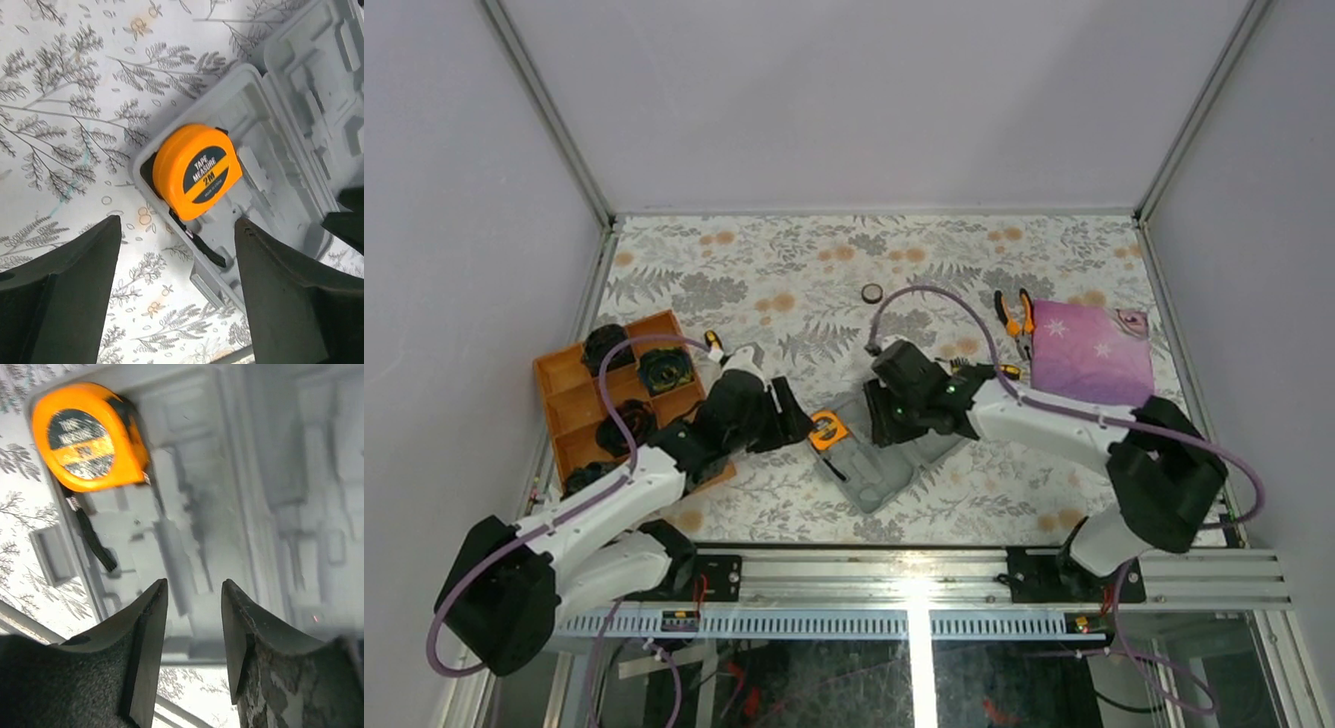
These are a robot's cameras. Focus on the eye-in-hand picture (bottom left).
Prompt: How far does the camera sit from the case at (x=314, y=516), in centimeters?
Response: 16.4 cm

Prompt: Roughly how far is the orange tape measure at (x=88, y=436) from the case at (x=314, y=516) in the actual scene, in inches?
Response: 5.3 in

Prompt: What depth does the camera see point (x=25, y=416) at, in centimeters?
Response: 20.9 cm

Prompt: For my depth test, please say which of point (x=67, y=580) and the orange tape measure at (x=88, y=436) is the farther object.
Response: point (x=67, y=580)

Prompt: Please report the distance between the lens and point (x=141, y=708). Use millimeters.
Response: 82 mm

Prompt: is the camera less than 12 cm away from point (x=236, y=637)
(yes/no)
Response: yes

